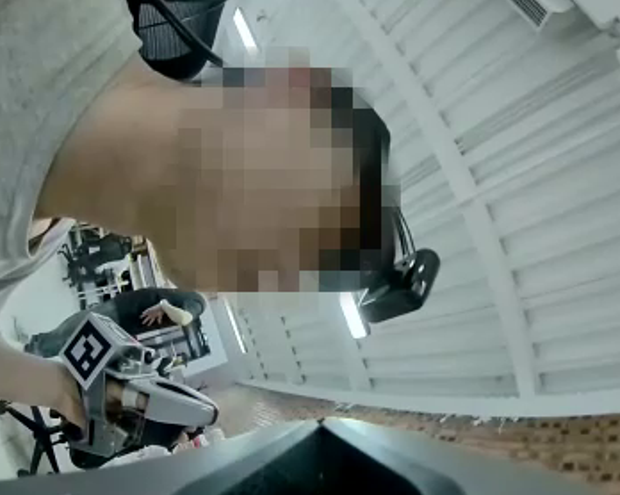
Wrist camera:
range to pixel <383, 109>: 215.3 cm
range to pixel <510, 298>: 147.3 cm
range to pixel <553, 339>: 129.6 cm
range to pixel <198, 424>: 25.5 cm
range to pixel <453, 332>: 191.0 cm
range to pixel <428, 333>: 209.9 cm
